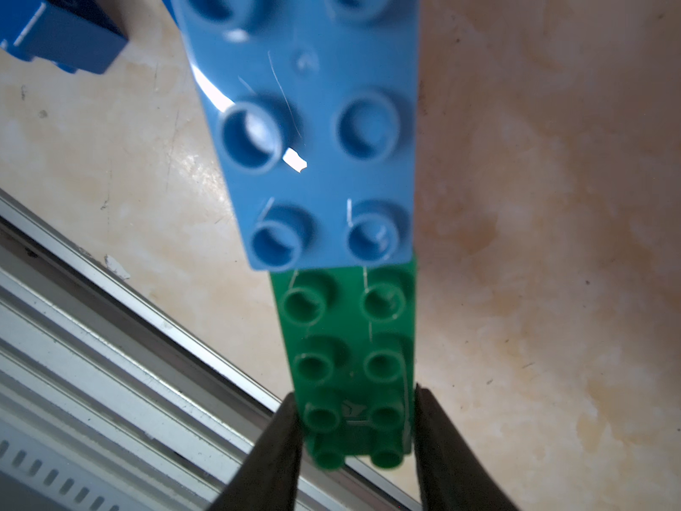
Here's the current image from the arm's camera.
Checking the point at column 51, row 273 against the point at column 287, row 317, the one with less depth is the point at column 287, row 317.
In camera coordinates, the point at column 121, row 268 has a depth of 15.3 centimetres.
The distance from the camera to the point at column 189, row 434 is 18.1 centimetres.
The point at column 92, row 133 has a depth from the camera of 13.4 centimetres.
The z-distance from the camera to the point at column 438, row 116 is 12.1 centimetres.
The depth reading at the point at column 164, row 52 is 12.2 centimetres.
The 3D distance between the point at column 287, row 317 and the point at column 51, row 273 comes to 16.9 centimetres.
